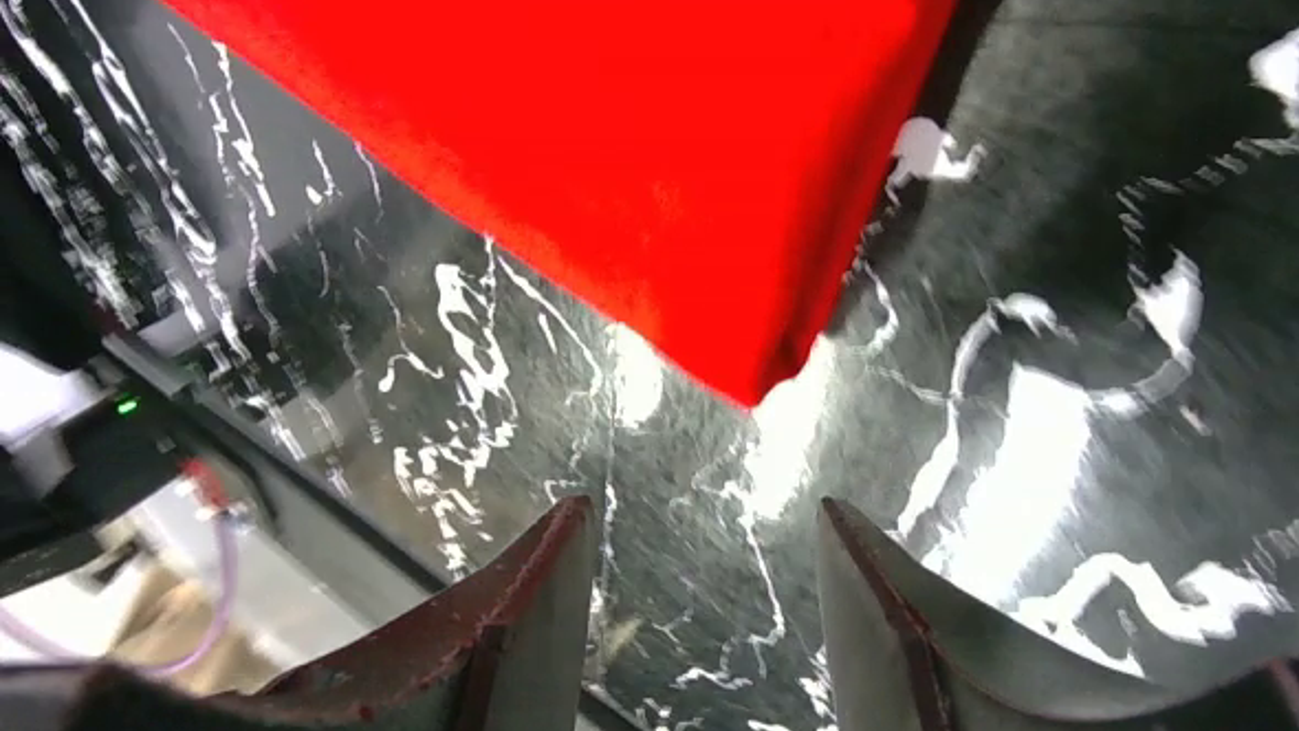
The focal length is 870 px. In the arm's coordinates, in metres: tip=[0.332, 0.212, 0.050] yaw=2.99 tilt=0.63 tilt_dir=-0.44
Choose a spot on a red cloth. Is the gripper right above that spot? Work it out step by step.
Red cloth: at (648, 71)
Going straight down, the gripper lands at: (815, 393)
Gap right in the image ≈ -0.021 m
Gap up in the image ≈ 0.066 m
Image right, in the arm's axes = (cos(yaw), sin(yaw)) = (cos(2.99), sin(2.99)) = (-0.989, 0.151)
Image up, in the arm's axes = (-sin(yaw), cos(yaw)) = (-0.151, -0.989)
Move = gap right × image right + gap up × image up = -0.021 × (-0.989, 0.151) + 0.066 × (-0.151, -0.989) = (0.011, -0.068) m
New position = tip + move = (0.332, 0.212) + (0.011, -0.068) = (0.343, 0.144) m
Length of the move = √(0.011² + (-0.068)²) = 0.069 m
Lined up (within 0.02 m)? 0.069 ≥ 0.02, so no
